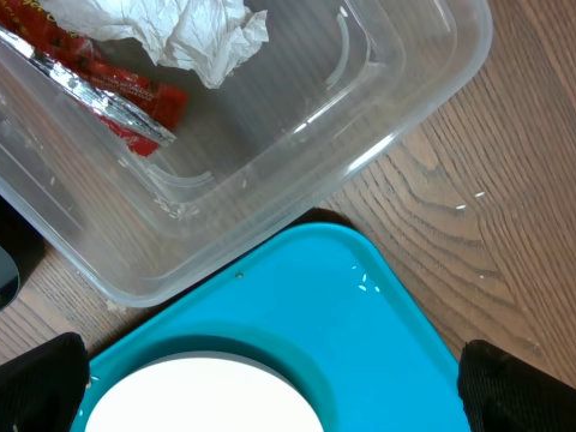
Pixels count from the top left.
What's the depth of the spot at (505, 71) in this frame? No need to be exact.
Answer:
I'd estimate 25 centimeters.
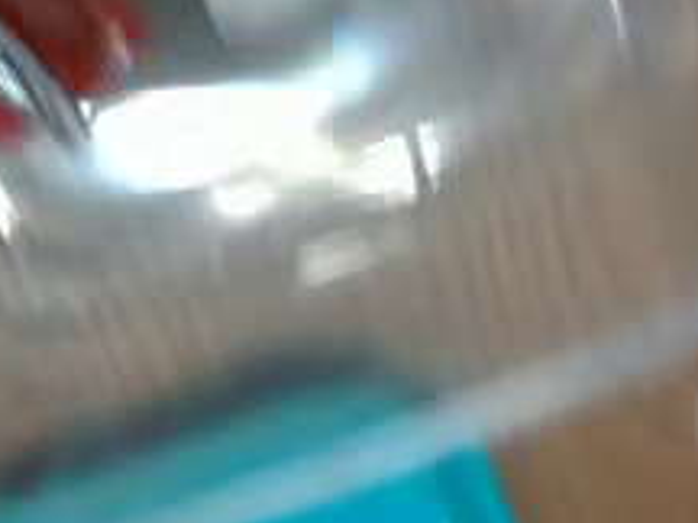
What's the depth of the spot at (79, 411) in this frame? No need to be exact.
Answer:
I'd estimate 27 centimeters.
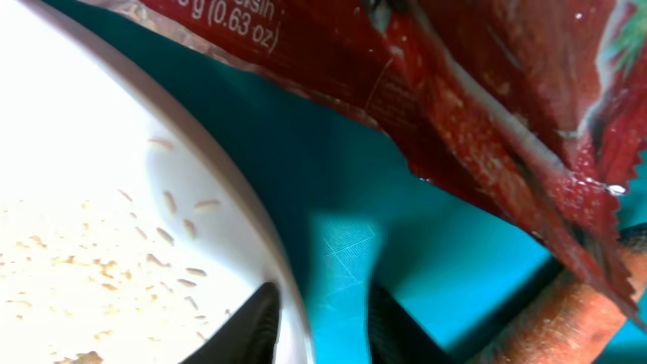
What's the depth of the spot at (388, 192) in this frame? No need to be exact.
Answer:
I'd estimate 8 centimeters.
